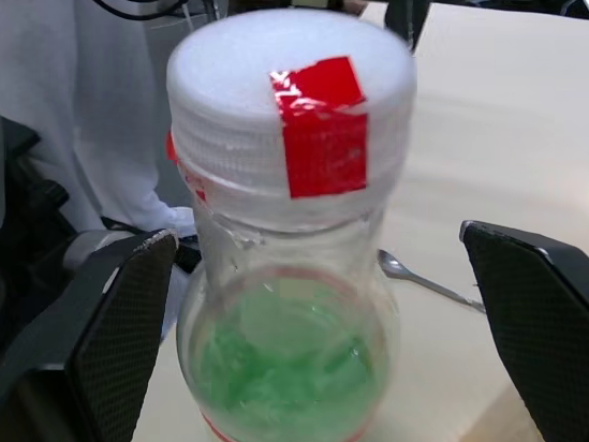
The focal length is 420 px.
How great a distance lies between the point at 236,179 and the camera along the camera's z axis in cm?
6.4

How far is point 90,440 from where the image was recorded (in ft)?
0.202

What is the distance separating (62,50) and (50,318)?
28.55 inches

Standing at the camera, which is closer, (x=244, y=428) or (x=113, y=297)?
(x=113, y=297)

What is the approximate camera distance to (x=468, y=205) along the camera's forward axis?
31.8 cm

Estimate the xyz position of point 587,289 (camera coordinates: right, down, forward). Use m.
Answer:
(0.046, 0.011, 0.067)

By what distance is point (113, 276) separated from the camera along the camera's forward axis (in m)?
0.069

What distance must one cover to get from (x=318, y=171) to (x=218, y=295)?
2.17 inches

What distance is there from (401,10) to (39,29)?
62.8 cm

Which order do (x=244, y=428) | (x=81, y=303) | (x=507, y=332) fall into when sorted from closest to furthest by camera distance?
1. (x=81, y=303)
2. (x=507, y=332)
3. (x=244, y=428)

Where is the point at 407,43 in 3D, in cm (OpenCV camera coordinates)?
(4.2, -6.7, 15.6)

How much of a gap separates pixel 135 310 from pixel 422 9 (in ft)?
0.493

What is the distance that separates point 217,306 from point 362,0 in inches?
7.21

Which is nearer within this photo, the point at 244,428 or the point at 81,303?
the point at 81,303

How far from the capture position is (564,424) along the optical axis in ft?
0.228

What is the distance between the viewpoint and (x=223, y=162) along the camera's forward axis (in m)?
0.063

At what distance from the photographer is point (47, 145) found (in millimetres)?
691

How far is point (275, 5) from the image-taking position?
0.213m

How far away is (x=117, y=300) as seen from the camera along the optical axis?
0.067 m

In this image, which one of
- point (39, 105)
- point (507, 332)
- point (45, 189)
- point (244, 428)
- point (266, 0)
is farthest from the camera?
point (39, 105)

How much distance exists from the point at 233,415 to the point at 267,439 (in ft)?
0.036

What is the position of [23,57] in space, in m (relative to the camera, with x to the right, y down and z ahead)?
(-0.398, -0.240, 0.588)
